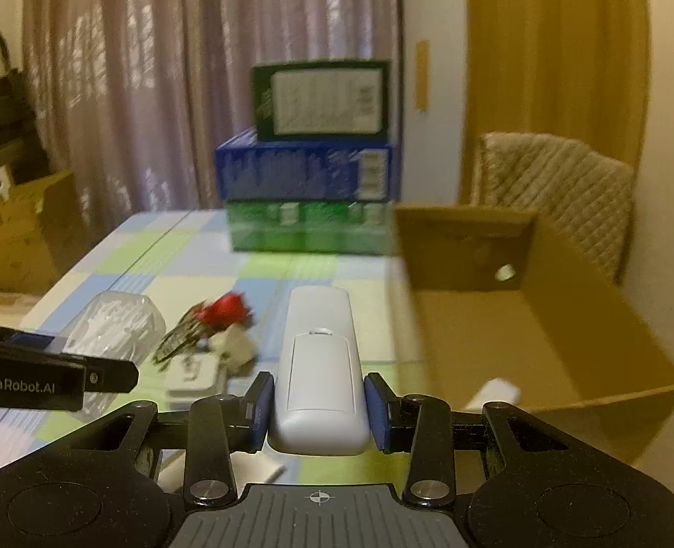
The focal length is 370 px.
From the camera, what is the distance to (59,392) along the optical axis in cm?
11.1

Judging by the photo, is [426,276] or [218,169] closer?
[426,276]

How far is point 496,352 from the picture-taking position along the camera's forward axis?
1.382ft

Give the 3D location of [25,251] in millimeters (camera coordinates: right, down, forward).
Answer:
(-1083, -93, 982)

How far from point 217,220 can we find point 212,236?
0.080 m

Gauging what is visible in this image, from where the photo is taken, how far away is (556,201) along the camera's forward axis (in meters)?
0.709

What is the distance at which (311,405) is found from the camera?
122 mm

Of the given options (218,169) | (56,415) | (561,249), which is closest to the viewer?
(56,415)

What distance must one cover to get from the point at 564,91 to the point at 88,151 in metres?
1.953

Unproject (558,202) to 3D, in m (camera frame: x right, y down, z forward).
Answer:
(0.483, -0.159, 0.709)

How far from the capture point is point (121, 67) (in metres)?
1.327

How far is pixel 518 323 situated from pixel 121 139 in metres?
1.785

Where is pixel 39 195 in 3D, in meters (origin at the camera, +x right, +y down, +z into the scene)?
(-0.969, -0.273, 0.935)

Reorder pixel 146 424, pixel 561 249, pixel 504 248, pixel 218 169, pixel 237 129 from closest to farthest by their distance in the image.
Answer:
pixel 146 424, pixel 561 249, pixel 504 248, pixel 218 169, pixel 237 129

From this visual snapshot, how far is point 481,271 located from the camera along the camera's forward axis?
512mm

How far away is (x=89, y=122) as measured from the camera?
1441mm

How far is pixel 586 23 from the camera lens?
0.556m

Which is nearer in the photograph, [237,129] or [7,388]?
[7,388]

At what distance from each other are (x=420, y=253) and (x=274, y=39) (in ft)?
4.230

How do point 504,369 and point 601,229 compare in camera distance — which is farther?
point 601,229

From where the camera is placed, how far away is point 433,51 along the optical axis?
34.83 inches

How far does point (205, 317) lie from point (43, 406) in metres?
0.341

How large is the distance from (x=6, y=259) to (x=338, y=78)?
1321 mm
